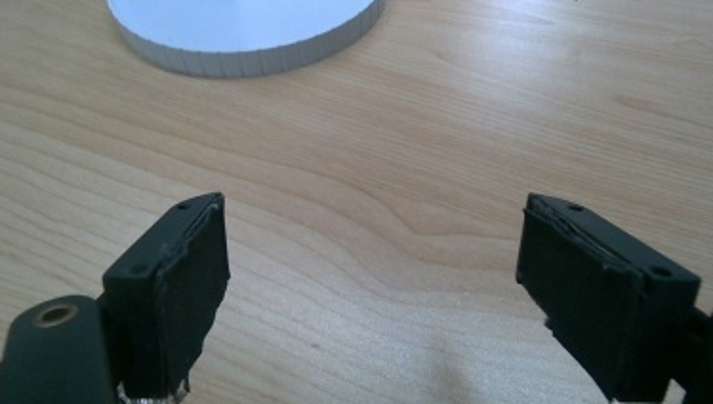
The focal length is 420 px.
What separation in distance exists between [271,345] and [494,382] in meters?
0.07

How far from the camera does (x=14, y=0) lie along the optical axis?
24.8 cm

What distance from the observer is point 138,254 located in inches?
2.70

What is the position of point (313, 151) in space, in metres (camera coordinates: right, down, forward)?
(-0.019, -0.023, 0.185)

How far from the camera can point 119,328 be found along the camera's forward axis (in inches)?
2.51

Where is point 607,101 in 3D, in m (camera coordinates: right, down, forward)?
(0.121, -0.049, 0.205)

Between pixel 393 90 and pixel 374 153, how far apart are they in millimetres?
42

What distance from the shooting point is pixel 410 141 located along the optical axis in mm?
188

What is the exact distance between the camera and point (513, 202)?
0.17 meters

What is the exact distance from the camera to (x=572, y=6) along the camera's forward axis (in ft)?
0.82

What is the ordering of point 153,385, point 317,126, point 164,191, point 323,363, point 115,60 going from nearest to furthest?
point 153,385
point 323,363
point 164,191
point 317,126
point 115,60

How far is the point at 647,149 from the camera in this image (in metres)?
0.19

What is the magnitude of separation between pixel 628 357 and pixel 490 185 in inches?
4.45

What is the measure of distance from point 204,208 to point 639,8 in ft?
0.93

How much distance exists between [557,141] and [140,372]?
18.5 cm

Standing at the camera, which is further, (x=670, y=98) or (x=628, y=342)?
(x=670, y=98)

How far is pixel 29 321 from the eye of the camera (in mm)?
59

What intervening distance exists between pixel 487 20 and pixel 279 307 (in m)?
0.20

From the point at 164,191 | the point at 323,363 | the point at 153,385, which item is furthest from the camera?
the point at 164,191

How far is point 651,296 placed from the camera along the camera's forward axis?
6.5 centimetres

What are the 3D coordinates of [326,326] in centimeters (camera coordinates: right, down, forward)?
(-1.0, 4.3, 14.2)

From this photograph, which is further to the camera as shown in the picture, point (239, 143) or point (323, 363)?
point (239, 143)

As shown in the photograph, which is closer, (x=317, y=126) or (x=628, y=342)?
(x=628, y=342)
